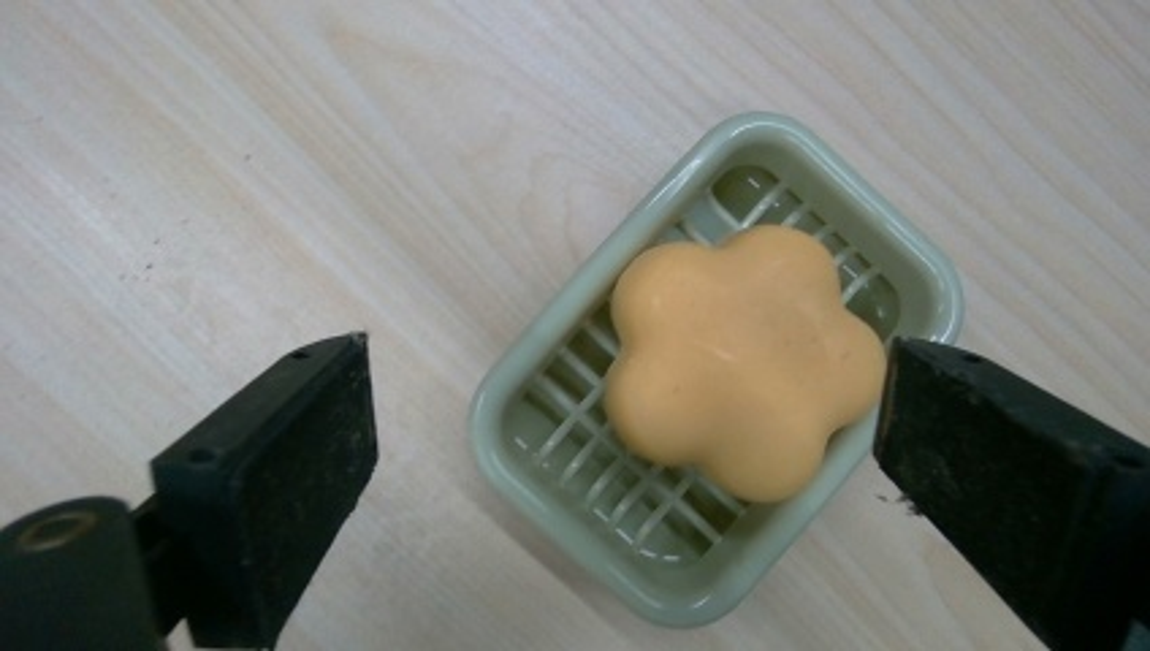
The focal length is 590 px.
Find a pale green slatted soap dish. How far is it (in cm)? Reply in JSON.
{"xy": [543, 470], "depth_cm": 15.7}
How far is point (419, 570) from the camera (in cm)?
17.3
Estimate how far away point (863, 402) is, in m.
0.13
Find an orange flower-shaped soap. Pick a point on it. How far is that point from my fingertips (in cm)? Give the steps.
Where the fingertips would meet: pixel (620, 359), depth ≈ 11.2 cm
Orange flower-shaped soap: pixel (739, 359), depth ≈ 12.8 cm
Ahead = object depth − fingertip depth = 12.8 − 11.2 = 1.6 cm
Right of the fingertips ≈ 2.7 cm
Down from the fingertips ≈ 0.1 cm
Distance = √(ahead² + right² + down²) = √(1.6² + 2.7² + 0.1²) = 3.1 cm
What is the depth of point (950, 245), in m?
0.19
